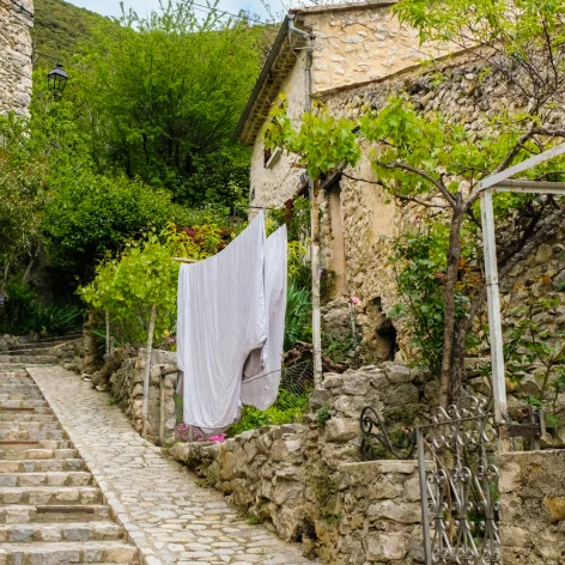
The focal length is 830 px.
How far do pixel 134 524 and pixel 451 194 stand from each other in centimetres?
367

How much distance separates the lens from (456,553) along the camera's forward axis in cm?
465

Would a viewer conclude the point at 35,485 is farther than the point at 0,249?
No

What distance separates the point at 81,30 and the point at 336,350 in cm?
2663

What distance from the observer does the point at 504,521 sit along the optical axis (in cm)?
379

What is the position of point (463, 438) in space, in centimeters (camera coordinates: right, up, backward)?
(112, -96, -517)

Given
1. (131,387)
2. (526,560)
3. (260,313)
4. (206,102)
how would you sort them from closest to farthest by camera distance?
(526,560) → (260,313) → (131,387) → (206,102)

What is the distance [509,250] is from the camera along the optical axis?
263 inches

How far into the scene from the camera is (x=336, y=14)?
12.1m

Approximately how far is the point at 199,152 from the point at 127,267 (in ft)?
37.5

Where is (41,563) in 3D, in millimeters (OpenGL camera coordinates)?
(-1755, -2043, -6002)

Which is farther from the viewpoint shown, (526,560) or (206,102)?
(206,102)

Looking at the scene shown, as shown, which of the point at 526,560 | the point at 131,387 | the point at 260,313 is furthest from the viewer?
the point at 131,387

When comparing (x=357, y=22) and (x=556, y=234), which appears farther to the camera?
(x=357, y=22)

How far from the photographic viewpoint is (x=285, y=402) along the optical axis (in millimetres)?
8775

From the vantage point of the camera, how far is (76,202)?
706 inches

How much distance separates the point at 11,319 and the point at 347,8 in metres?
10.2

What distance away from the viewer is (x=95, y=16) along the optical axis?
78.5 ft

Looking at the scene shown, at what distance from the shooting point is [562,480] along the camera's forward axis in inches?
136

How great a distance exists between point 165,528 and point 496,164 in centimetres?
393

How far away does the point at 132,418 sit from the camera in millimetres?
11174

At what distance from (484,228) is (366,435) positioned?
2112mm

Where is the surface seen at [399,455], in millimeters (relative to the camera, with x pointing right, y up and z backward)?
(758, -1126, -5441)
